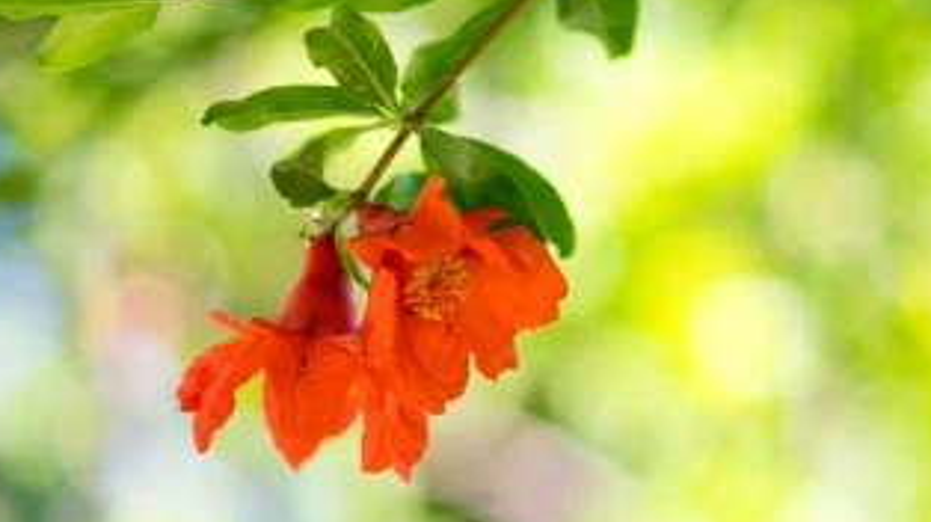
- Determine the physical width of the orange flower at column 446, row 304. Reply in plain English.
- A gripper closing on the orange flower at column 446, row 304 needs an opening of about 4.3 centimetres.
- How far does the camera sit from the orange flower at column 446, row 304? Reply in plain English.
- From the lens, the orange flower at column 446, row 304 is about 42.2 centimetres away.
